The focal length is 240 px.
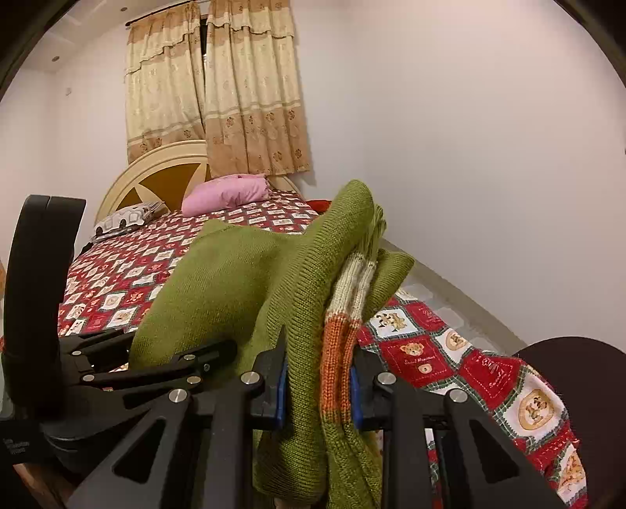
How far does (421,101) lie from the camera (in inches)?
41.34

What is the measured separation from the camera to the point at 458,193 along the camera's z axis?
1.066 meters

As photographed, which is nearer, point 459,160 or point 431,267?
point 459,160

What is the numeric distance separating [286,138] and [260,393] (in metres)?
1.925

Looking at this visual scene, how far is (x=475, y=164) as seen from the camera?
0.884 m

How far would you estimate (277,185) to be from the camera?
1.806 metres

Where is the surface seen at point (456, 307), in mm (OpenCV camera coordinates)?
(842, 231, 1242)

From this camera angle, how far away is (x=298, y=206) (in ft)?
4.065

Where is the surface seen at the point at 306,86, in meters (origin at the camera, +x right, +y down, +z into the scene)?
(-0.075, -1.520, 1.581)

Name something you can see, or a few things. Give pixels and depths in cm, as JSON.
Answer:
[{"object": "pink pillow", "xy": [227, 194], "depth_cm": 129.3}, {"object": "patterned pillow", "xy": [125, 217], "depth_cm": 126.0}, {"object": "cream headboard", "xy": [164, 176], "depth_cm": 152.5}]

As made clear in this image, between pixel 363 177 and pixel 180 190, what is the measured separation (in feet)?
5.114

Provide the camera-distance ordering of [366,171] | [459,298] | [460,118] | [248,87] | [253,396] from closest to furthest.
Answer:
[253,396], [460,118], [459,298], [248,87], [366,171]

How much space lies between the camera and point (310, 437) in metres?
0.076

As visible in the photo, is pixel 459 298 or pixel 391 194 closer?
pixel 459 298

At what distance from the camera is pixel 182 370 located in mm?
107

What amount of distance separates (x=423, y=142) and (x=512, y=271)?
2.875ft

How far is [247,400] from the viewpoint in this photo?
0.224 ft

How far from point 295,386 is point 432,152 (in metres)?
1.449
